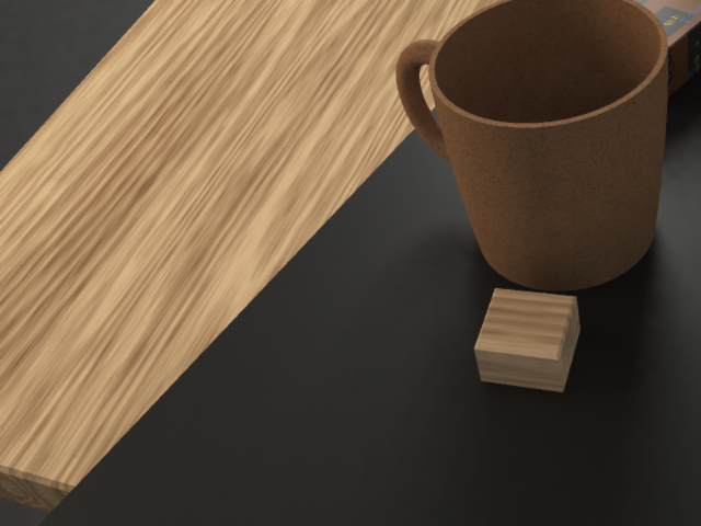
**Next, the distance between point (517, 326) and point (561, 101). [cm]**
11

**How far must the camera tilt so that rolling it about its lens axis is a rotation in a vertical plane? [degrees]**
43

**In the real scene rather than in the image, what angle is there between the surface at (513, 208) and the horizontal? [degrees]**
86

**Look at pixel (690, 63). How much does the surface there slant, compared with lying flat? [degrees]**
90

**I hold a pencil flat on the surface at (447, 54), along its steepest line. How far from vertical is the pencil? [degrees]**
1

